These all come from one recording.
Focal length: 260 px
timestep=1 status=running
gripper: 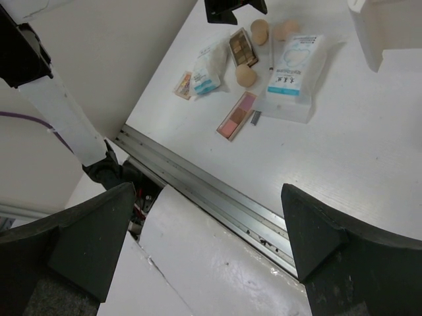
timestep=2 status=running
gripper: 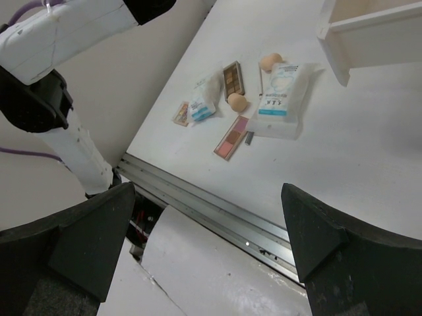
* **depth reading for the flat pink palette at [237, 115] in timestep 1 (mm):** 535
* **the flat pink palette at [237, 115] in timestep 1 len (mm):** 106
